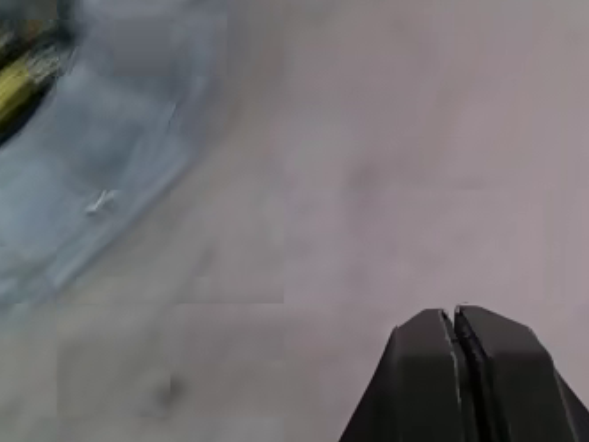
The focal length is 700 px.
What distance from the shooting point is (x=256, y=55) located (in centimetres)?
13.6

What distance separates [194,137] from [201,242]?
0.019 m

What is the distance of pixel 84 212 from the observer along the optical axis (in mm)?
127

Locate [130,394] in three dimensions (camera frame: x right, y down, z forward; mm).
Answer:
(-28, 30, 122)

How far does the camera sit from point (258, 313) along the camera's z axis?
0.418 feet

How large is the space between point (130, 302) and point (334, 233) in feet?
0.125

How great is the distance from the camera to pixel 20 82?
0.421ft

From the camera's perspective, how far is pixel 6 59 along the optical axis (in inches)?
5.04

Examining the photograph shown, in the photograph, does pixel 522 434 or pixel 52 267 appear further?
pixel 52 267

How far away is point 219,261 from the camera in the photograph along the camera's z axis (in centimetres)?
12.9

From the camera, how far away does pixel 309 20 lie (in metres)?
0.139

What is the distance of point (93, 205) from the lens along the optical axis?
12.8cm

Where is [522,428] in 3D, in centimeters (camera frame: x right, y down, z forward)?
(2.2, 2.0, 6.4)

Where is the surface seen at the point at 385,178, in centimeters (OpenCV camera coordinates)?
(1.8, -0.8, 13.5)

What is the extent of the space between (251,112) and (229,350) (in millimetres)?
44

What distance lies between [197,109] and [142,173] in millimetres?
15

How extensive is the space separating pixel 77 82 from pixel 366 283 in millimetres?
62

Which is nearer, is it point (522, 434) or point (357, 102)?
point (522, 434)

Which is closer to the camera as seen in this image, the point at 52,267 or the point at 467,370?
the point at 467,370

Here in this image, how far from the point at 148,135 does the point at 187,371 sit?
4.3cm

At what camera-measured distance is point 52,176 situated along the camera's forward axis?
12.8cm
